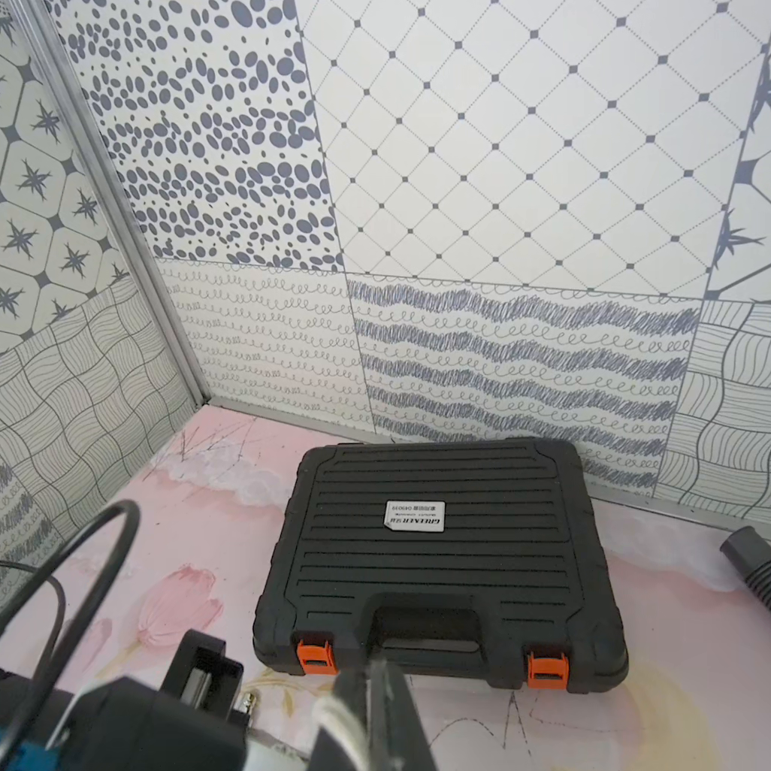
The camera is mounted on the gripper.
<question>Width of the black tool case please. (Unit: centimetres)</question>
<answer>Somewhere near 35.9 cm.</answer>
